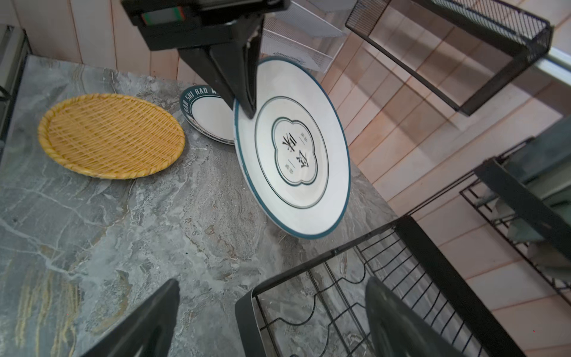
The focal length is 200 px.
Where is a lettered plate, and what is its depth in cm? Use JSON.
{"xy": [292, 151], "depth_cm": 24.7}
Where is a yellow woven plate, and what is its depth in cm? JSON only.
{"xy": [108, 135], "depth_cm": 31.2}
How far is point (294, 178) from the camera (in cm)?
23.8
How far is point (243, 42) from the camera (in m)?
0.129
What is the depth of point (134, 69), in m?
0.510
